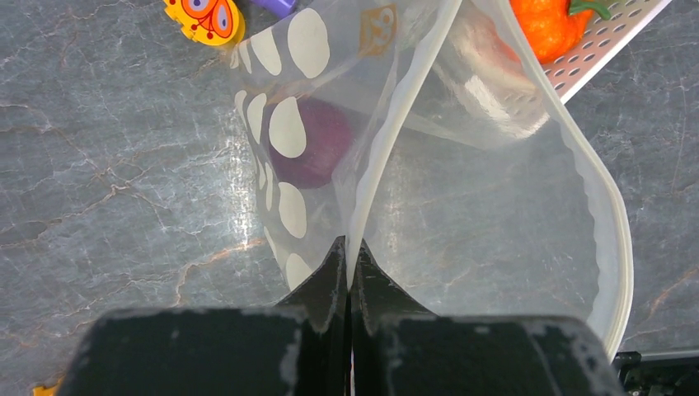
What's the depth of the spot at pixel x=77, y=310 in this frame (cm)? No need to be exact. roughly 33 cm
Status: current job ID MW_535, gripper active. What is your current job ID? MW_535
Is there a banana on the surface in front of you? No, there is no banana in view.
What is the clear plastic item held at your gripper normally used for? Holding or storing things
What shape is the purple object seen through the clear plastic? It looks round.
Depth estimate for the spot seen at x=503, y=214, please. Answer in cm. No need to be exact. roughly 37 cm
